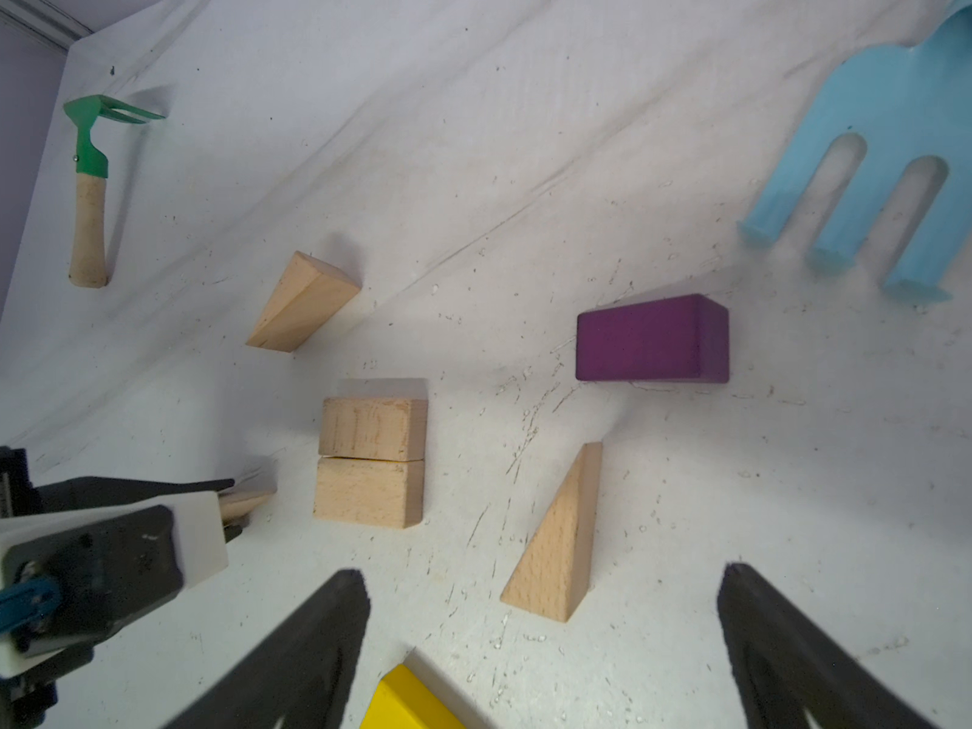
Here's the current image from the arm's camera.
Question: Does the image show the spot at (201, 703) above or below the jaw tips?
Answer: Below.

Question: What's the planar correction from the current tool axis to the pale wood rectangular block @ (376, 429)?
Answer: 8 cm left, then 4 cm down.

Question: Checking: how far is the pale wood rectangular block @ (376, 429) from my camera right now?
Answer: 21 cm.

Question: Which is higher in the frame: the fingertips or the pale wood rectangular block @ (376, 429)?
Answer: The pale wood rectangular block @ (376, 429).

